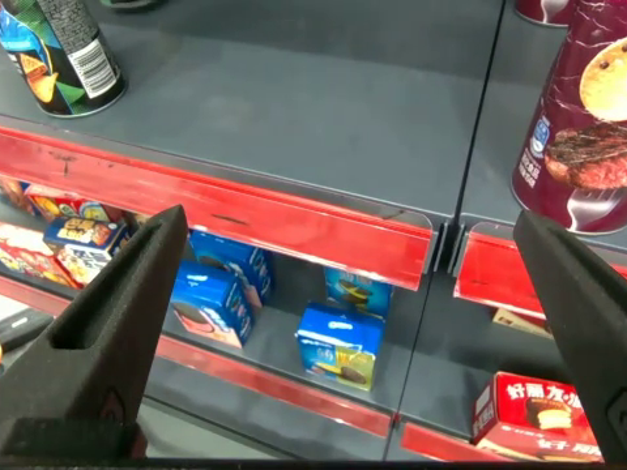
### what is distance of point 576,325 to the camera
Somewhere near 9.2 centimetres.

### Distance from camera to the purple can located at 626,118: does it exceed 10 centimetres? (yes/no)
yes

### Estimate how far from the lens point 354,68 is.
It's 32.1 centimetres away.

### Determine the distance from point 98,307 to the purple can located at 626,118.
My estimate is 19.8 centimetres.

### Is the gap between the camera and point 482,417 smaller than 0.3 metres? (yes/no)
no

